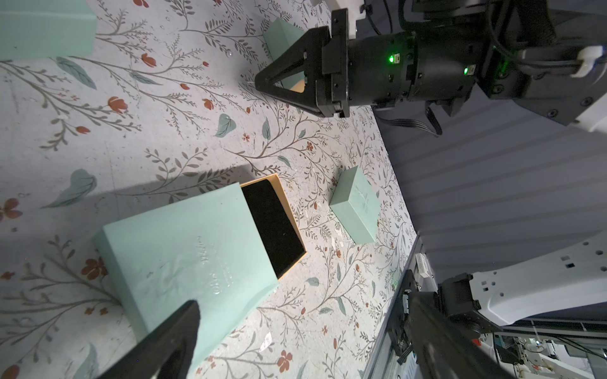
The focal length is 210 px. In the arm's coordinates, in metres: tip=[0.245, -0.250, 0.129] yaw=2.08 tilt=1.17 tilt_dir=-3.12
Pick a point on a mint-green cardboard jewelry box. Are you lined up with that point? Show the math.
Mint-green cardboard jewelry box: pixel (184, 251)
Where the gripper would land, going straight down: (217, 309)
Offset right in the picture ~ -0.029 m
Offset up in the picture ~ 0.031 m
Picture right, in the arm's axes = (cos(yaw), sin(yaw)) = (cos(2.08), sin(2.08)) = (-0.487, 0.873)
Picture up, in the arm's axes = (-sin(yaw), cos(yaw)) = (-0.873, -0.487)
Move = offset right * picture right + offset up * picture up = -0.029 * (-0.487, 0.873) + 0.031 * (-0.873, -0.487) = (-0.013, -0.040) m
Goal = tip + move = (0.245, -0.250) + (-0.013, -0.040) = (0.232, -0.290) m
Length of the move = sqrt((-0.013)**2 + (-0.040)**2) = 0.042 m
Lined up (within 0.02 m)? 0.042 >= 0.02, so no
